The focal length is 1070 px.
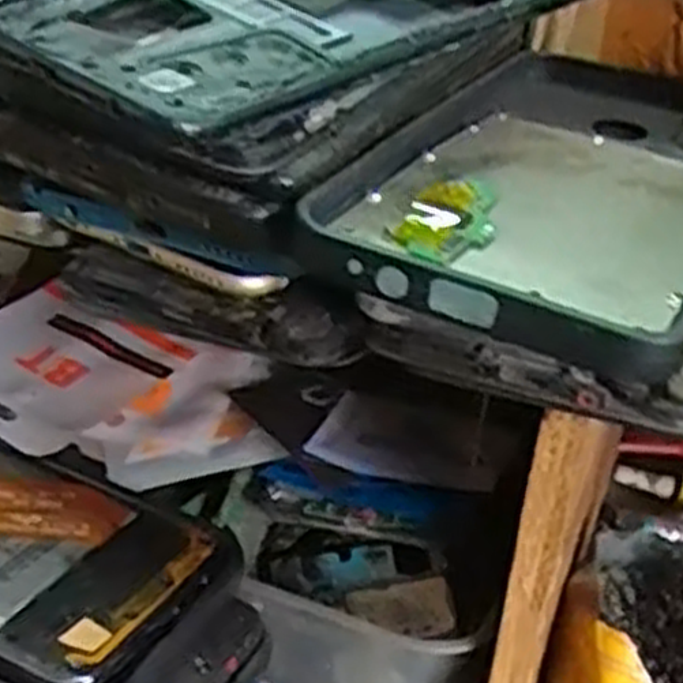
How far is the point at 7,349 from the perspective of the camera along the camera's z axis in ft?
1.236

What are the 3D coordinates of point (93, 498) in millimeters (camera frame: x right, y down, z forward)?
(-75, 47, 321)

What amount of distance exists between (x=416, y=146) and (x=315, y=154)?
0.047 metres

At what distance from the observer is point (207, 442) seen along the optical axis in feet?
1.146

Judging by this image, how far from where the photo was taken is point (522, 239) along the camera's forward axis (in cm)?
22.5

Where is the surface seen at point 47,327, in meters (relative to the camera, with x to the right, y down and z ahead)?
(-0.108, -0.005, 0.392)

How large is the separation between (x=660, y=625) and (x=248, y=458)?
137 mm

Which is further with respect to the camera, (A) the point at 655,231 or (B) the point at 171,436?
(B) the point at 171,436

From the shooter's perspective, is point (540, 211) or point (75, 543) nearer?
point (540, 211)

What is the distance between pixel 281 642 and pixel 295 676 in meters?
0.022

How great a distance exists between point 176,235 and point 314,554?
0.151 m

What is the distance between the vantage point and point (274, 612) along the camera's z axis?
12.80 inches

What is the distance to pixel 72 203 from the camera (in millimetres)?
241

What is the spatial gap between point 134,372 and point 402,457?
0.099 meters

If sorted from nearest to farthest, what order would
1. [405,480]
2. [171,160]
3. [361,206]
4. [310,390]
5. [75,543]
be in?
[171,160] → [361,206] → [75,543] → [405,480] → [310,390]

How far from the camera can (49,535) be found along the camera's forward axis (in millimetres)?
298

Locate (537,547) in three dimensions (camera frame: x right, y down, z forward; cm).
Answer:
(5.1, 5.3, 27.7)

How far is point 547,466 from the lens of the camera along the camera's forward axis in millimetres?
267

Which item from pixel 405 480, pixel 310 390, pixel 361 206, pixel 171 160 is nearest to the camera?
pixel 171 160

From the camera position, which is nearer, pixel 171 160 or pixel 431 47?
pixel 171 160

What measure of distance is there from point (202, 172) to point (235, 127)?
0.051ft

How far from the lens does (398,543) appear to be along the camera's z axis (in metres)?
0.332

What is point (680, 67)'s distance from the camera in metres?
0.322
